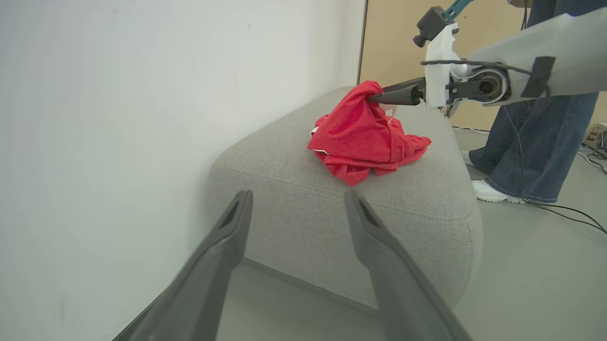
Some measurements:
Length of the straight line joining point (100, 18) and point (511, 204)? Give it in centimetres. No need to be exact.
Around 129 centimetres

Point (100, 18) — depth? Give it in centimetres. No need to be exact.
Around 30 centimetres

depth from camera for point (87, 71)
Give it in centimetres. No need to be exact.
Around 31 centimetres

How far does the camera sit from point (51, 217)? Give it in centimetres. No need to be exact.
Around 31 centimetres

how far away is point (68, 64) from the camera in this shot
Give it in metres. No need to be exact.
Around 0.29 metres

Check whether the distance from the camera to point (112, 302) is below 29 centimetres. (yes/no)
No

